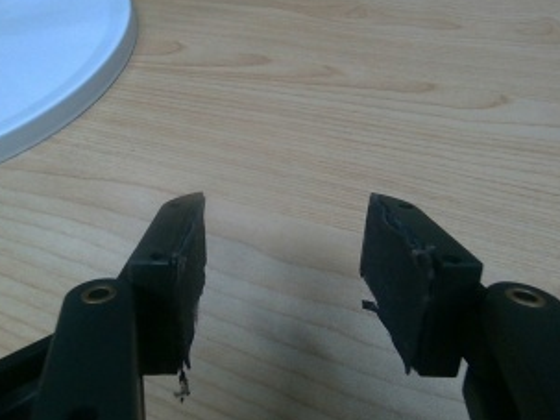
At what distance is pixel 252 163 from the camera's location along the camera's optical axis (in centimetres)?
17.2

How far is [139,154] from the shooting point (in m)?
0.174

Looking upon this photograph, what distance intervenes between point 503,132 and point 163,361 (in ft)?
0.579

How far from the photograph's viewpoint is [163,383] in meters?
0.121

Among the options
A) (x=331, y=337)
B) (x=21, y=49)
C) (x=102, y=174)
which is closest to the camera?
(x=331, y=337)

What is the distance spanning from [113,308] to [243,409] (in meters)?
0.071

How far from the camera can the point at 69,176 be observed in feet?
0.541

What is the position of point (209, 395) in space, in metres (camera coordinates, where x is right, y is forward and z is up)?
(-0.021, 0.120, -0.056)

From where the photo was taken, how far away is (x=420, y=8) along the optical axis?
0.246m

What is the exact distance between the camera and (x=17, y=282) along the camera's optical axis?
137mm

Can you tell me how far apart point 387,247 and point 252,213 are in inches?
3.09

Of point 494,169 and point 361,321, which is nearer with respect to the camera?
point 361,321

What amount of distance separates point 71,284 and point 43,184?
52mm

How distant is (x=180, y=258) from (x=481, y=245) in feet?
0.400

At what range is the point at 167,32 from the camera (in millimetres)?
227

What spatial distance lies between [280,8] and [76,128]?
0.141m

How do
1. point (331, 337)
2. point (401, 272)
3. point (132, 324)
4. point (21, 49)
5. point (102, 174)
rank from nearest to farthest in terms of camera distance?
1. point (132, 324)
2. point (401, 272)
3. point (331, 337)
4. point (102, 174)
5. point (21, 49)

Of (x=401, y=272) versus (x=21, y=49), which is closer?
(x=401, y=272)

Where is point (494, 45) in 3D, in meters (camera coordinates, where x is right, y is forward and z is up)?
(0.115, 0.226, 0.089)

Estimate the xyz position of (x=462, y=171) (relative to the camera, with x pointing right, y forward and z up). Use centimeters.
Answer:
(7.5, 17.4, 1.6)

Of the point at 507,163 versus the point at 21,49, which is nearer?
the point at 507,163

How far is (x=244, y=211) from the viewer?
15.8 centimetres

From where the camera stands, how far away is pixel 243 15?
238 millimetres
